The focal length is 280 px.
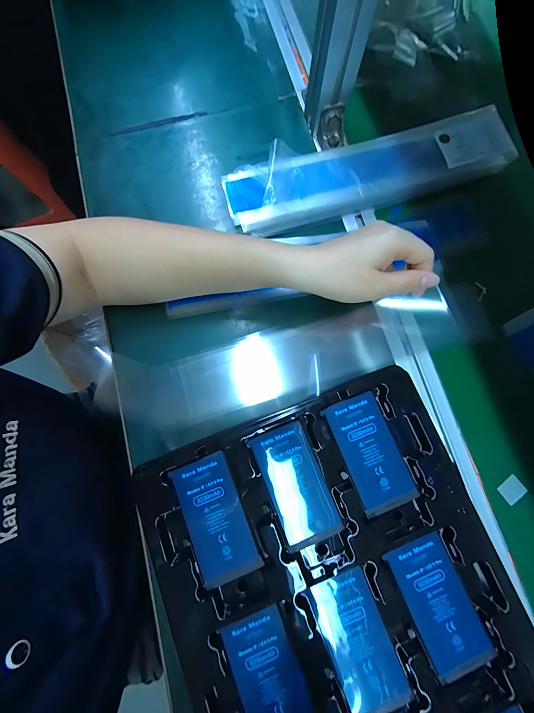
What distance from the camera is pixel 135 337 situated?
309mm

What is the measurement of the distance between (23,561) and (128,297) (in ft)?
0.74

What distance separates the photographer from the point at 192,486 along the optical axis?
0.682 ft

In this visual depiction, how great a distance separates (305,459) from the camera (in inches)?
8.35

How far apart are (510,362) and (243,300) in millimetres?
305

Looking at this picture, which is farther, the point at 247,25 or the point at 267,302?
the point at 247,25

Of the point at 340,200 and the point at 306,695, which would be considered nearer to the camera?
the point at 306,695

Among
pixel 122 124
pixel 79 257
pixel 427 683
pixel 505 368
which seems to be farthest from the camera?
pixel 122 124

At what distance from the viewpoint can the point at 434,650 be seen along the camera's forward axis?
187 millimetres

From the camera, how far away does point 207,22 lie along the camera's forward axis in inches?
15.74

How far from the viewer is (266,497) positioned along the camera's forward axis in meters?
0.21

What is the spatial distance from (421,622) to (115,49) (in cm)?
71.6

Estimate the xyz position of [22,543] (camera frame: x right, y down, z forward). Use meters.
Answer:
(-0.159, 0.122, 0.180)

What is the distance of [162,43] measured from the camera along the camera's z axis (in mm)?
382

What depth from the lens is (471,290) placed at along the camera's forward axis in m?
0.32

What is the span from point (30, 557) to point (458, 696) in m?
0.30

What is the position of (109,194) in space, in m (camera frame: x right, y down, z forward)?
(-0.193, -0.197, 0.339)

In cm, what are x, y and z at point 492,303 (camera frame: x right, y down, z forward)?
(25.9, -6.1, 31.8)

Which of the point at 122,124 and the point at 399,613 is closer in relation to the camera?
the point at 399,613

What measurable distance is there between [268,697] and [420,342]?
318mm

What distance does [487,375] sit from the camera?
0.30 m

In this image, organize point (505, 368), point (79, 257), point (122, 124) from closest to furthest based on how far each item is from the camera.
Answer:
point (79, 257) < point (505, 368) < point (122, 124)

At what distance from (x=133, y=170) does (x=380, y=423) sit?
1.338 ft
